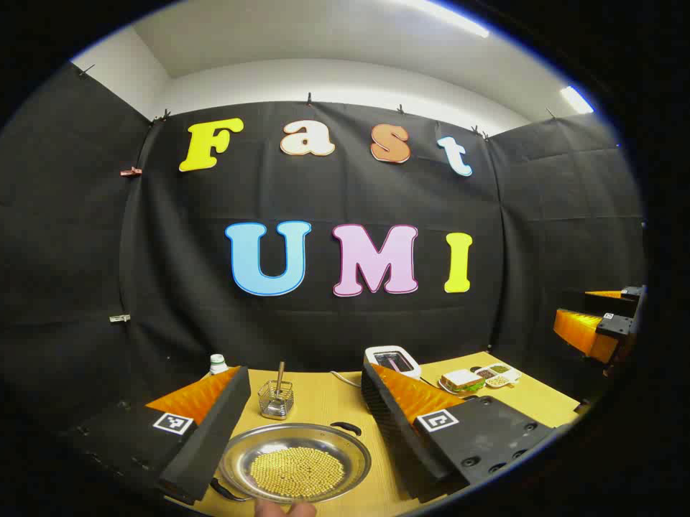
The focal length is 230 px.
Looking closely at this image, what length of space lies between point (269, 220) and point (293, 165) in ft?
0.911

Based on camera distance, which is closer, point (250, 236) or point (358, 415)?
point (358, 415)

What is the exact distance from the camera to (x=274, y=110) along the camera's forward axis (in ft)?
2.755

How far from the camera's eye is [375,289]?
0.905 meters

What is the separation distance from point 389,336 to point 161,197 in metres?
1.190

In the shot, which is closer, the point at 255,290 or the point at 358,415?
the point at 358,415

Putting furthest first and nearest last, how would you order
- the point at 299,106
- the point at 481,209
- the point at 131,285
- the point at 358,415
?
the point at 481,209, the point at 299,106, the point at 131,285, the point at 358,415

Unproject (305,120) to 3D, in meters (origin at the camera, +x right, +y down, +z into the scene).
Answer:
(-0.150, -0.711, 0.865)

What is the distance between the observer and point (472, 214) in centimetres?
99.5

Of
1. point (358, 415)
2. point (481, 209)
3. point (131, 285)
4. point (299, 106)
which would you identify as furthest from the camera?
point (481, 209)

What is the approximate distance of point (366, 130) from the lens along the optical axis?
915 mm

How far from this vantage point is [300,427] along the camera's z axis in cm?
39.0

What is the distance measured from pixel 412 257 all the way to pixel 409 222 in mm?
160

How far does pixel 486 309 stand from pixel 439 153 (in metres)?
0.910

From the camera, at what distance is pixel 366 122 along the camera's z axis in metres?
0.917

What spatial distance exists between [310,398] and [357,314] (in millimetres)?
413

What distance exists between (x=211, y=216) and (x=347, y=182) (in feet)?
1.841

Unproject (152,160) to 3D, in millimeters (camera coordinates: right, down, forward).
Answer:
(-876, -548, 711)

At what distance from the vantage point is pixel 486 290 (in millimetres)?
1008

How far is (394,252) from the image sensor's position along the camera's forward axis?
3.014 ft

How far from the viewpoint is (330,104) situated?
89.2cm

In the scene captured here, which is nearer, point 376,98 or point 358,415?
point 358,415

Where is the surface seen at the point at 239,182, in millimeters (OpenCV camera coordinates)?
(-405, -351, 809)
